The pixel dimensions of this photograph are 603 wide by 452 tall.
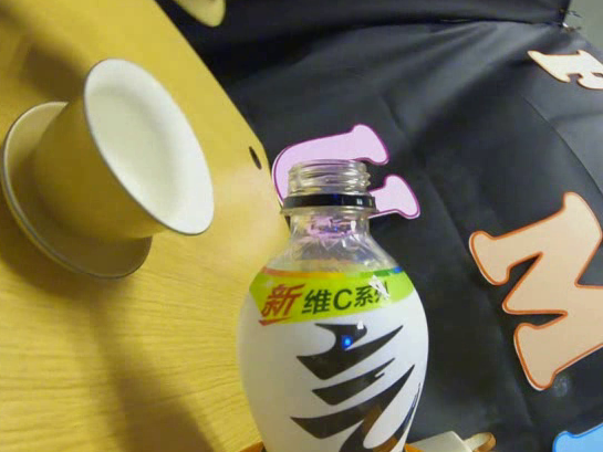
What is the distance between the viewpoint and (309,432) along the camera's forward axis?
82 mm

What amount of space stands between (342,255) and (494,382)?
25.51 inches

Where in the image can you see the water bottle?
(332,359)

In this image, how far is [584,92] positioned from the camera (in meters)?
0.733

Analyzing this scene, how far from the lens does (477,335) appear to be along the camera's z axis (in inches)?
23.24

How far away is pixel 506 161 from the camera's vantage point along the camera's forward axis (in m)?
0.719

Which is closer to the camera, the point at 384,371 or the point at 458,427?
the point at 384,371

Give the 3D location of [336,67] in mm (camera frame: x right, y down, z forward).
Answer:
(74, -448, 796)

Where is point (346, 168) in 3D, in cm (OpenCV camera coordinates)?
(1.3, -1.9, 10.2)

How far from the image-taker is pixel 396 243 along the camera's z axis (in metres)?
0.719

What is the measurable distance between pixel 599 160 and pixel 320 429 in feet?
3.202

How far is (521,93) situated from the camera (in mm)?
775

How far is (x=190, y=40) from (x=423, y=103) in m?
0.620

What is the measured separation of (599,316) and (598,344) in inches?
2.60

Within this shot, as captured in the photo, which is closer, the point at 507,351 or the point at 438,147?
the point at 507,351

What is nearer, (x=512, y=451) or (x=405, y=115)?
(x=512, y=451)

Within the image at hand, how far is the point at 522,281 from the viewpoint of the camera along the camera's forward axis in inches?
23.80

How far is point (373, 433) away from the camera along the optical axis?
8.1 centimetres
